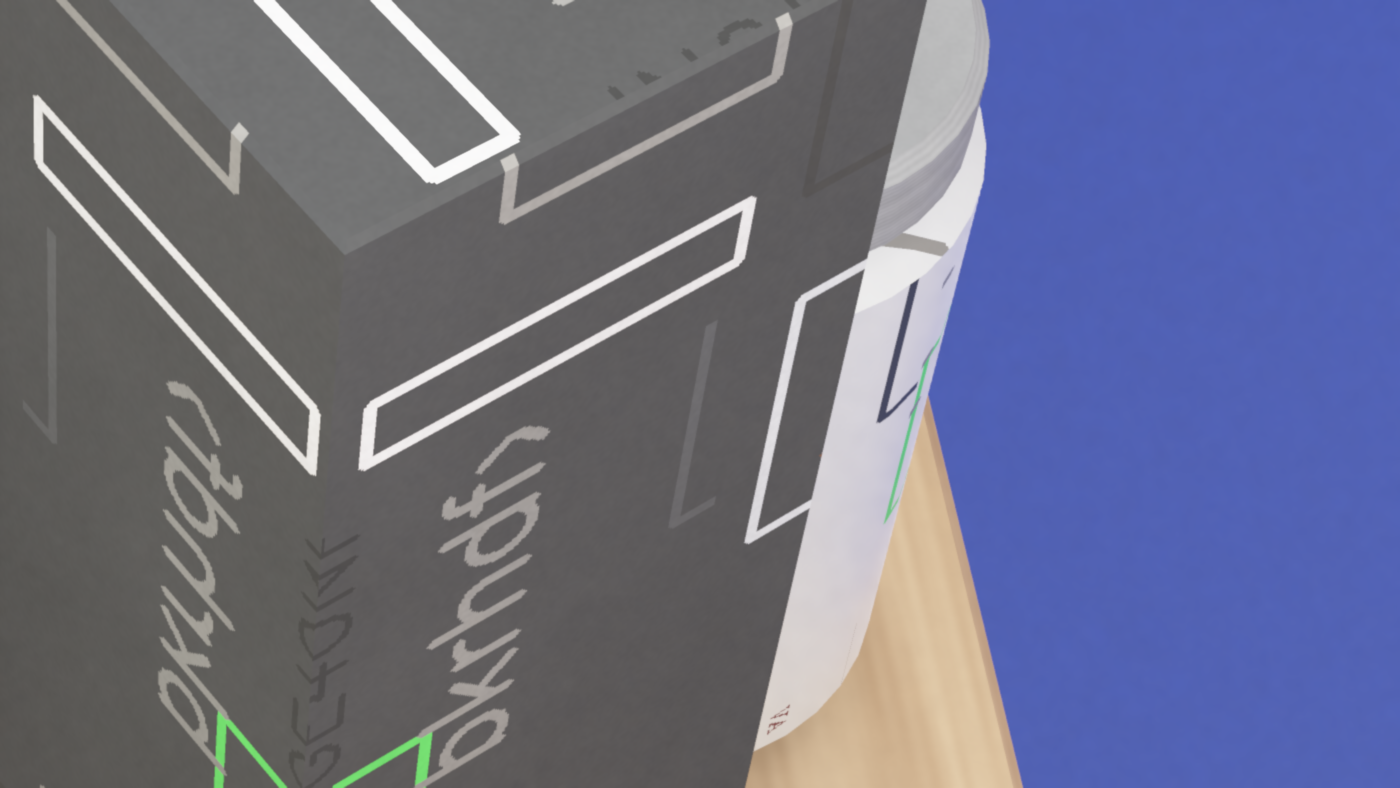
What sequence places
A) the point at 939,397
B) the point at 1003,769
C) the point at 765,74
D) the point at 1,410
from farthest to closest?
the point at 939,397, the point at 1003,769, the point at 1,410, the point at 765,74

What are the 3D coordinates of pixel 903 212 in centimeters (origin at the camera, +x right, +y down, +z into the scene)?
(2.4, -2.1, 48.1)

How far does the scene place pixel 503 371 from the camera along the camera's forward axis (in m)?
0.38

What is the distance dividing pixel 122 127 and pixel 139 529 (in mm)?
57

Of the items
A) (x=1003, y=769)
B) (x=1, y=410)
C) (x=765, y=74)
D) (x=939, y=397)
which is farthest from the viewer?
(x=939, y=397)

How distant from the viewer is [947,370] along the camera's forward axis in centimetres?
143.5

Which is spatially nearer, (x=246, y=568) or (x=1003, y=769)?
(x=246, y=568)

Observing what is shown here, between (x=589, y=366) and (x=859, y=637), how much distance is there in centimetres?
17.9

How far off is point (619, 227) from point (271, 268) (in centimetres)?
3.4

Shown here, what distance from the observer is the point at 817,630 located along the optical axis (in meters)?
0.54

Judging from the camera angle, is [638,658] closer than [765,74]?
No

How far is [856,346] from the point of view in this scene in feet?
1.61

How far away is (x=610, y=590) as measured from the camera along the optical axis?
428 millimetres

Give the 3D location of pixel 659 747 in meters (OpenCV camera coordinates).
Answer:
(-0.005, 0.040, 0.465)

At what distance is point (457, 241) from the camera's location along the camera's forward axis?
14.15 inches

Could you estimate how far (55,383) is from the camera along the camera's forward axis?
417mm

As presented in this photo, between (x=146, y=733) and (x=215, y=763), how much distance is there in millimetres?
16

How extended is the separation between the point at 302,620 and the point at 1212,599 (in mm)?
1016

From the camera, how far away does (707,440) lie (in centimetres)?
41.9

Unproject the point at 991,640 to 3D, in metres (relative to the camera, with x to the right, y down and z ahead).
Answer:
(0.097, 0.082, 1.364)

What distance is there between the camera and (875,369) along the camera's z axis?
19.62 inches

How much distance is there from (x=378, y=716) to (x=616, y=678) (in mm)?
39
